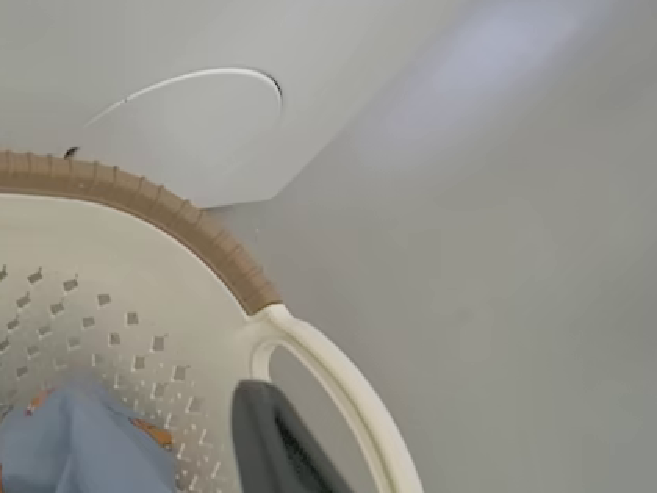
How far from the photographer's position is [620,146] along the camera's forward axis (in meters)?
0.742

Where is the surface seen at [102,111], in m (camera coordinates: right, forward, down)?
(-0.080, 0.271, -0.049)

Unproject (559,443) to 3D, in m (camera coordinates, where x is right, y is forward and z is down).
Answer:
(0.132, 0.507, 0.118)

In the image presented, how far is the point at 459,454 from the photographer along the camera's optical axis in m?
0.452

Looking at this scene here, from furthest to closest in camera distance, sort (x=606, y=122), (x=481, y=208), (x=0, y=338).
(x=606, y=122) > (x=481, y=208) > (x=0, y=338)

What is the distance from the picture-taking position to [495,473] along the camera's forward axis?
46.2cm

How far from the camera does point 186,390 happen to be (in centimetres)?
24.3

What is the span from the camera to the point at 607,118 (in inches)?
29.77

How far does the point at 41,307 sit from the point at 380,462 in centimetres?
11.5

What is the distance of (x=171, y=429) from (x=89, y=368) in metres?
0.036

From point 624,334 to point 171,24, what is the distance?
1.506 ft

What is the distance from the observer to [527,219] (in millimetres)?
607

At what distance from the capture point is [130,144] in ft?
0.995

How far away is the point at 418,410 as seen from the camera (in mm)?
448

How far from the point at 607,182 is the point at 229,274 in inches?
21.02

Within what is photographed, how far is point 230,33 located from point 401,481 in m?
0.156

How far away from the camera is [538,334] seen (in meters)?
0.548

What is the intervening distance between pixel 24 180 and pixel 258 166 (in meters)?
0.194

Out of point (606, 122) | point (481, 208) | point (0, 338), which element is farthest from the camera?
point (606, 122)

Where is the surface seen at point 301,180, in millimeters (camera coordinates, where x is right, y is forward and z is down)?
(-18, 481, -39)

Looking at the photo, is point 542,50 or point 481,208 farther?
point 542,50
